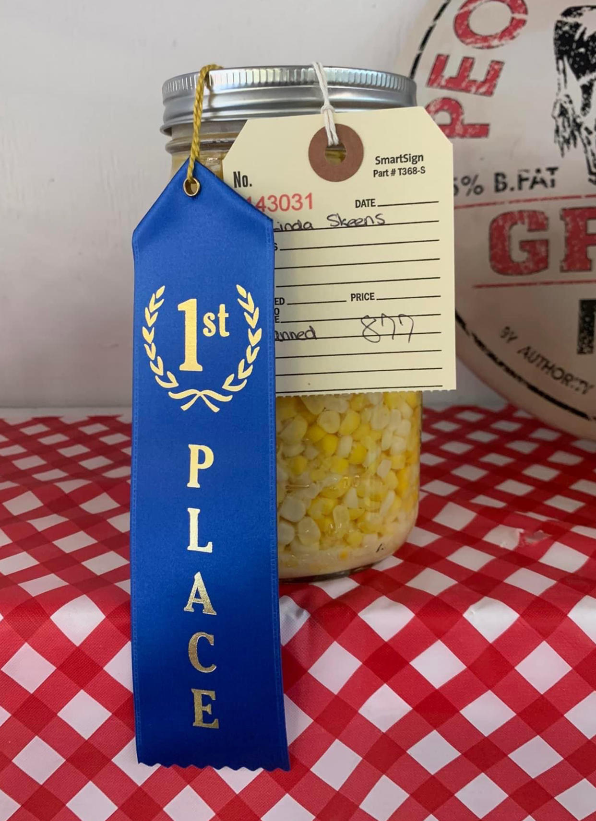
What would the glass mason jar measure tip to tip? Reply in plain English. That's around 18.4 cm.
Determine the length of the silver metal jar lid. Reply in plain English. It comes to about 8.5 cm.
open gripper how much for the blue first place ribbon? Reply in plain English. roughly 4.7 cm
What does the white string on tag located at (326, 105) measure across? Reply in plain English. 0.3 cm, roughly.
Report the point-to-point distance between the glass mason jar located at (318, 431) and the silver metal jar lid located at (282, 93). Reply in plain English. The distance is about 11.9 cm.
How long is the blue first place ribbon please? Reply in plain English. About 20.0 cm, I think.
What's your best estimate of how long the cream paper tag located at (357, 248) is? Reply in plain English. It measures roughly 9.3 cm.
